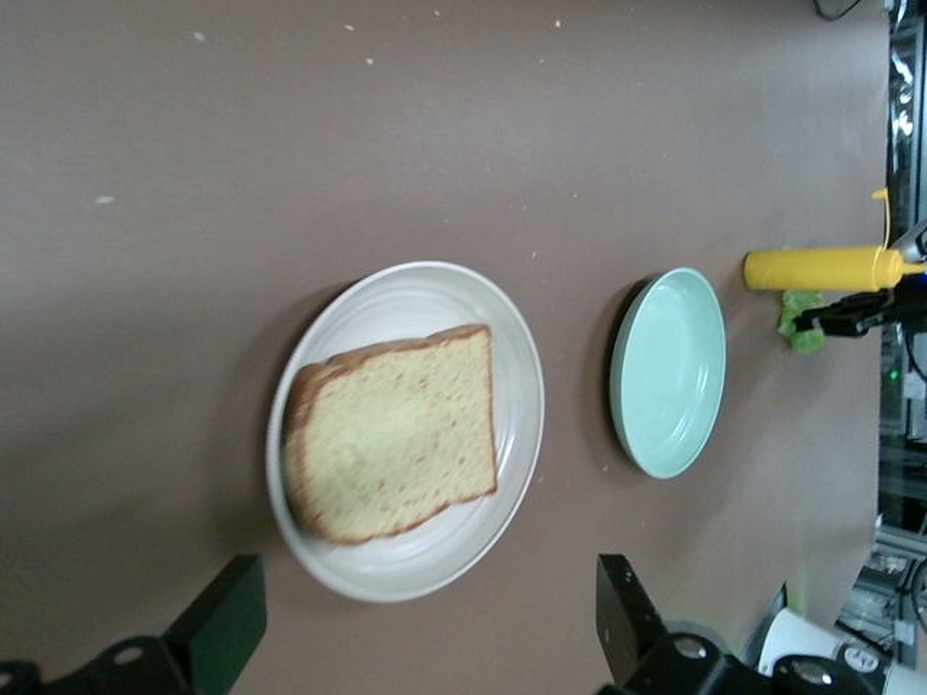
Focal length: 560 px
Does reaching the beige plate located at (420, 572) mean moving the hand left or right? Left.
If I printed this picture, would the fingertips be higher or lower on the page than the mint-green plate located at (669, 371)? Lower.
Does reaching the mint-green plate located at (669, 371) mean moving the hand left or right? Right.
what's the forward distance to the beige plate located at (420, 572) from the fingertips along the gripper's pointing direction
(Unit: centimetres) 18.0 cm.
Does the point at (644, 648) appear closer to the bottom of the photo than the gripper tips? Yes.
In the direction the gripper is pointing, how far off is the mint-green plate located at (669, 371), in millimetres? 397 mm.
